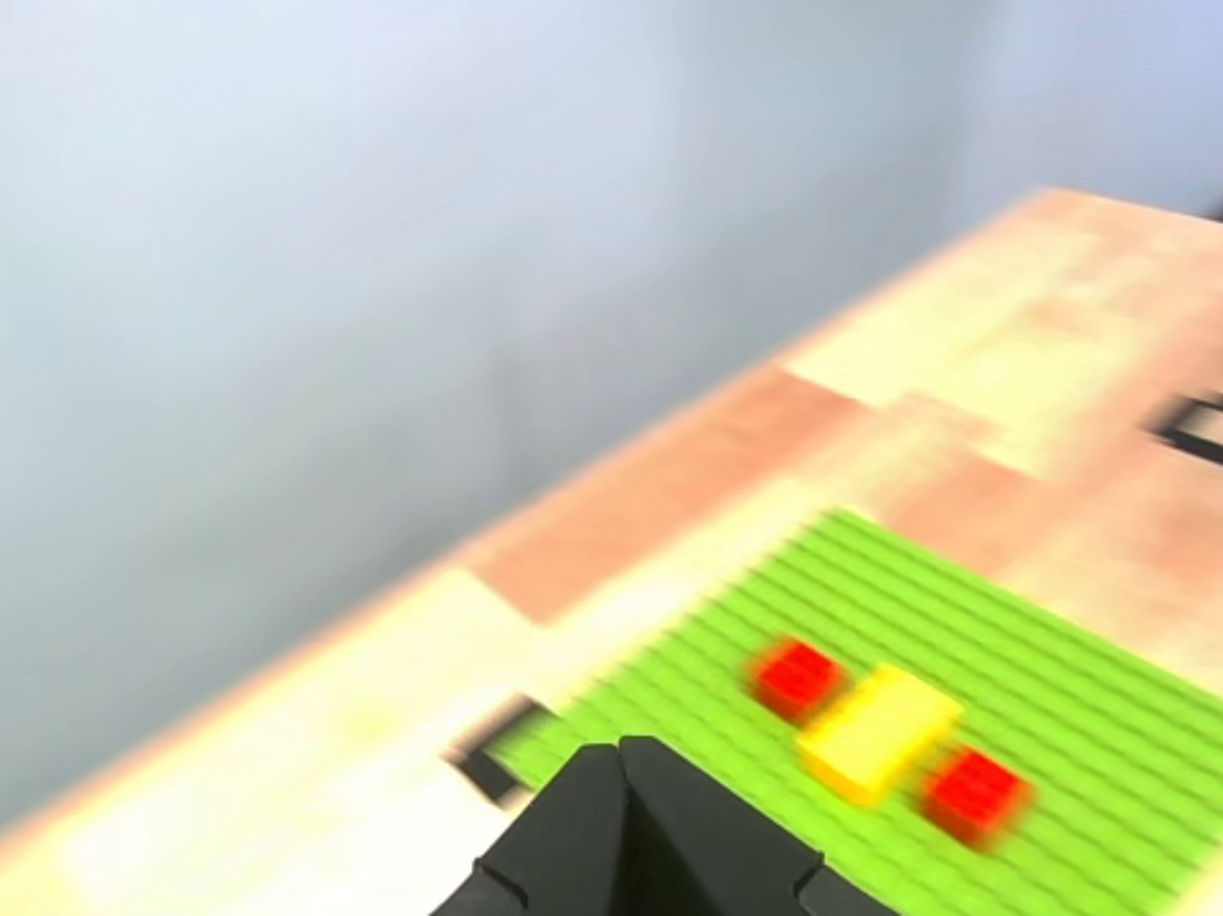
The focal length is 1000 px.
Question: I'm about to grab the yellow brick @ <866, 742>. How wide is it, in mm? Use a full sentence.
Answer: Edge to edge, the yellow brick @ <866, 742> spans 40 millimetres.

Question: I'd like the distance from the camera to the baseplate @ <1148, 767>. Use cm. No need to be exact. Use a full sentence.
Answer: Measured from the camera, the baseplate @ <1148, 767> is 43 centimetres away.

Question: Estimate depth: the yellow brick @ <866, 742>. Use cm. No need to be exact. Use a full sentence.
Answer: The camera is separated from the yellow brick @ <866, 742> by 44 centimetres.

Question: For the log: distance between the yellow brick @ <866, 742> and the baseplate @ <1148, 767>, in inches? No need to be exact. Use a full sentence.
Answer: A string stretched from the yellow brick @ <866, 742> to the baseplate @ <1148, 767> would measure 5 inches.

